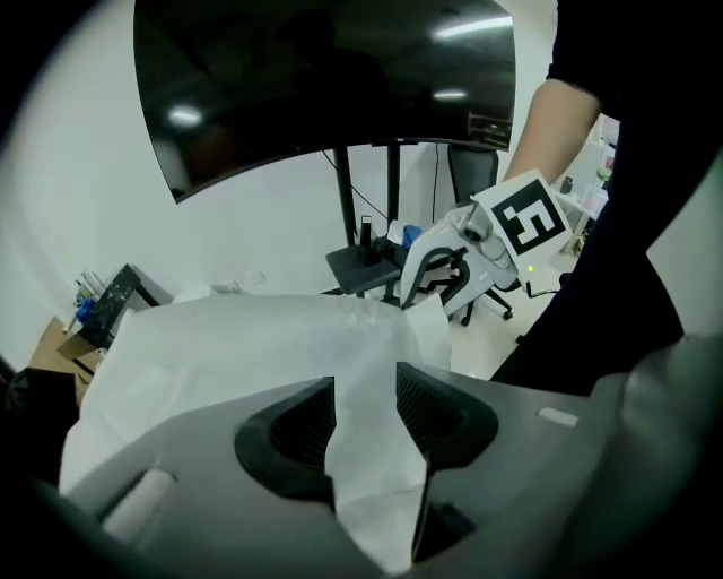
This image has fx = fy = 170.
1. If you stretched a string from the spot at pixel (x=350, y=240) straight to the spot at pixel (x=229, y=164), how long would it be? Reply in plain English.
About 501 mm.
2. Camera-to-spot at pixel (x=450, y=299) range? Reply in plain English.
Looks like 185 mm.
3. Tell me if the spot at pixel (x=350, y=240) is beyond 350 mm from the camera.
yes
